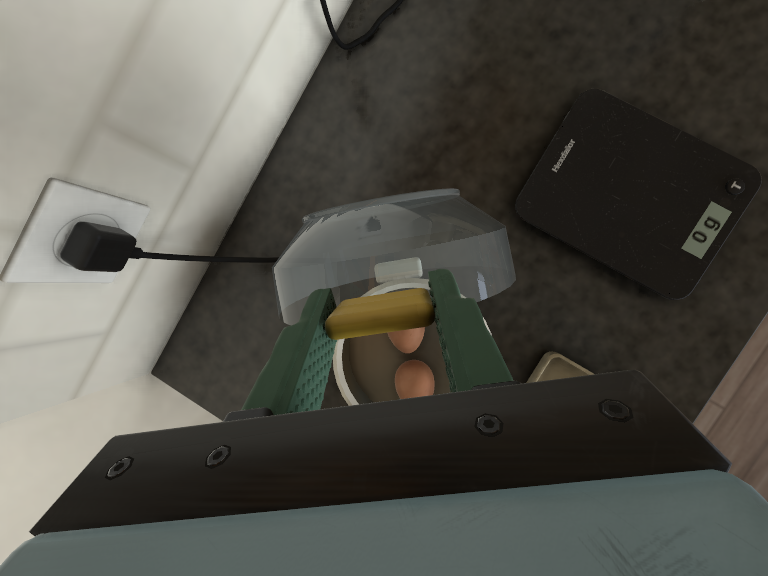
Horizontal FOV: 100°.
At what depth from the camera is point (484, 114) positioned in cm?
39.9

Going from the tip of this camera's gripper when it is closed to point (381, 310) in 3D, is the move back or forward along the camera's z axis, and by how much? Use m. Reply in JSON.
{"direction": "back", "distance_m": 0.028}

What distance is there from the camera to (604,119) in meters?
0.37

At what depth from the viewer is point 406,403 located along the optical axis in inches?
2.50

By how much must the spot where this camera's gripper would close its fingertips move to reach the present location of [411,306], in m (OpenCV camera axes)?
(0.011, 0.003, -0.030)

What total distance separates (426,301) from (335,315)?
0.119ft

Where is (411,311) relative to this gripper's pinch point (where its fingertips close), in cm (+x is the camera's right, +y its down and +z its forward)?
(1.1, 0.4, -3.1)

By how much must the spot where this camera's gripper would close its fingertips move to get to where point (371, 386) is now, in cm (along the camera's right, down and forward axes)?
(-1.4, 11.1, 22.4)

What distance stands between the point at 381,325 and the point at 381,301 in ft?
0.06

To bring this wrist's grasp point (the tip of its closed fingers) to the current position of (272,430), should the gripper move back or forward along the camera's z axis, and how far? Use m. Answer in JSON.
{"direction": "back", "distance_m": 0.089}

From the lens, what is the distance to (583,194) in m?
0.37

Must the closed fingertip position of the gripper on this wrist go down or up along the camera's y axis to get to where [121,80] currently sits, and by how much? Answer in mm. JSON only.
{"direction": "up", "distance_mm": 154}

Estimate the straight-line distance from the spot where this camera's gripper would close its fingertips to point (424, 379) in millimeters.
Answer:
206

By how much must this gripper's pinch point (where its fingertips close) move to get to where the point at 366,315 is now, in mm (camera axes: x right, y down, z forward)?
(-6, 6, -29)

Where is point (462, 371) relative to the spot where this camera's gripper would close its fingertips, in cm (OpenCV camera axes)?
(2.2, 1.8, -6.6)

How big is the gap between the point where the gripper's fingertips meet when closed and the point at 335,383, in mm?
302

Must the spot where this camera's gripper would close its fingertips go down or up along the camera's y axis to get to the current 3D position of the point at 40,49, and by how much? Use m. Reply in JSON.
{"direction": "up", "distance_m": 0.143}

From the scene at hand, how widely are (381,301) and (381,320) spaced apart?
0.02 m

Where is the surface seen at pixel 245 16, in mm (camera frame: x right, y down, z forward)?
(-126, -247, 293)

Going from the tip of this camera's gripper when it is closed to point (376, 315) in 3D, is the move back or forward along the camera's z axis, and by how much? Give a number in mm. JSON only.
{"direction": "back", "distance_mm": 29}
